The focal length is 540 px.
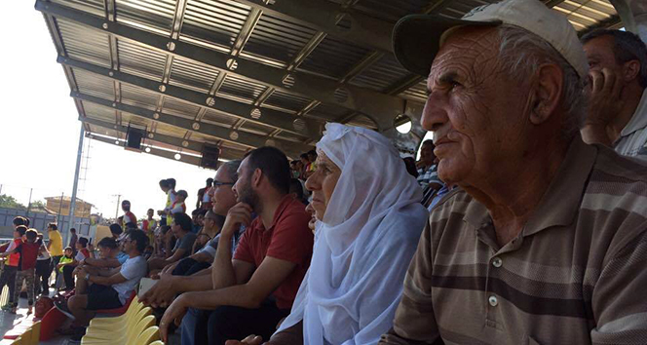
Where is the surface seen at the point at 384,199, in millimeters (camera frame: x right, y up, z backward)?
(243, -107, -2141)

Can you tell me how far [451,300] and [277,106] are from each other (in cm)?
1366

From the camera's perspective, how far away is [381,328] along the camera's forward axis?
1.76m

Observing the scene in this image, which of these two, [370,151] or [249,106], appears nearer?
[370,151]

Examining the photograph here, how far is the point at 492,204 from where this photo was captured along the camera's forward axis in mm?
1257

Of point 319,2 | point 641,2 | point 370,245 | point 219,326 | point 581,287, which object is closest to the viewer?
point 581,287

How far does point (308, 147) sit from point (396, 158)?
53.7ft

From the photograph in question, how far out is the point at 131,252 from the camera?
755cm

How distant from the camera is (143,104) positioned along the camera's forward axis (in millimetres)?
17266

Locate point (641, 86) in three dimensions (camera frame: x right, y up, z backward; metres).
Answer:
(1.24, 0.34, -2.09)

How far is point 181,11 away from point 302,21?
2.72 meters

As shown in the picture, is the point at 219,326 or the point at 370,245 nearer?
the point at 370,245

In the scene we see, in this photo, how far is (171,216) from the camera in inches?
422

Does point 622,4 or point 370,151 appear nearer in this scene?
point 370,151

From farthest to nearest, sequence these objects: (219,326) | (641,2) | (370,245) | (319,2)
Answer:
1. (319,2)
2. (641,2)
3. (219,326)
4. (370,245)

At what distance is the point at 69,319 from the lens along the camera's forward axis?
7.71m

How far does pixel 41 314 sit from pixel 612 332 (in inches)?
361

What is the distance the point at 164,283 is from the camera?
3379mm

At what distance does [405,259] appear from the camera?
1.91m

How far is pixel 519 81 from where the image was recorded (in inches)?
46.3

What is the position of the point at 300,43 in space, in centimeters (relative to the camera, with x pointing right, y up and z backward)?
(-43, 241, -999)

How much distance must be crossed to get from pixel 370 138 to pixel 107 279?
6116mm

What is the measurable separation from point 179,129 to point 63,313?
44.5 feet
